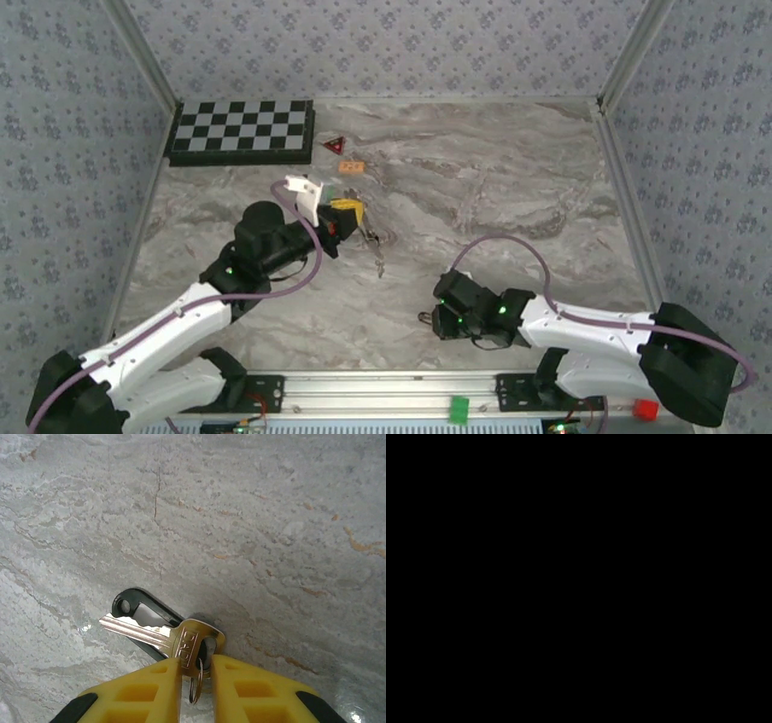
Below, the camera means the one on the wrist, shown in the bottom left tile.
<question>Say the depth of the keys at pixel column 181, row 639. Report lengths in centimetres.</question>
<answer>approx. 9.6 cm</answer>
<question>What is the distance between the camera and the spot at column 126, row 703? Report lengths in centimetres.</question>
<answer>approx. 6.0 cm</answer>
<question>Find the distance between the spot at column 76, row 699 and the camera. Report lengths in centimetres.</question>
<answer>approx. 6.3 cm</answer>
<question>Is the spot at column 108, row 487 less than 30 cm away from where the picture was taken? Reply YES or NO.</question>
<answer>YES</answer>
<question>Depth to the spot at column 185, row 453, please. Report lengths in centimetres.</question>
<answer>approx. 9.2 cm</answer>
<question>The spot at column 178, row 568 and the spot at column 342, row 473: which one is nearer to the camera?</question>
<answer>the spot at column 342, row 473</answer>
